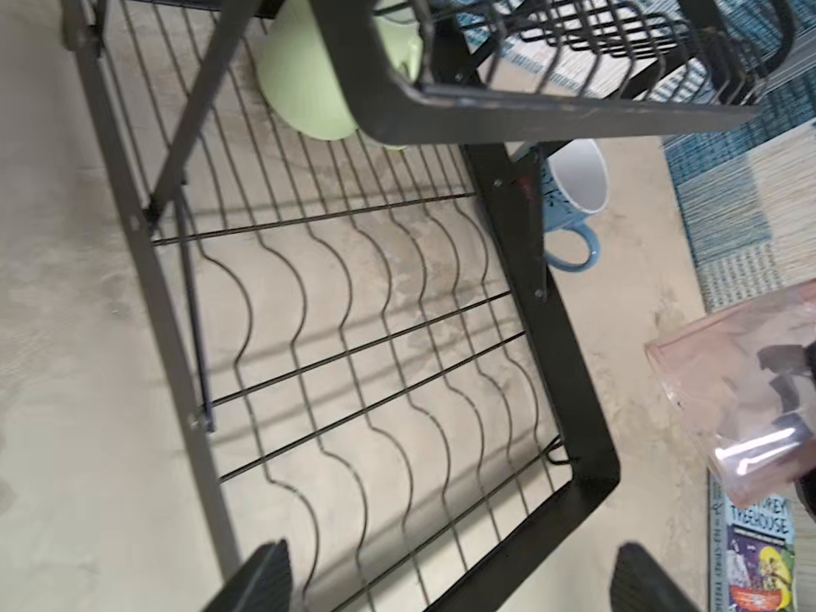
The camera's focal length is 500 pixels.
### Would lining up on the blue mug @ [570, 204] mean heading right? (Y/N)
Y

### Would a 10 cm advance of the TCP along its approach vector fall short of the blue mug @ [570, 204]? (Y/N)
Y

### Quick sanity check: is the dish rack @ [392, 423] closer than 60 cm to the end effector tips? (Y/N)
Y

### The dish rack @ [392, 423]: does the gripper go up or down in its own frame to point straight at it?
down

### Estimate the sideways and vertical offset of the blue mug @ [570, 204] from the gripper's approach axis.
9.3 cm right and 3.6 cm down

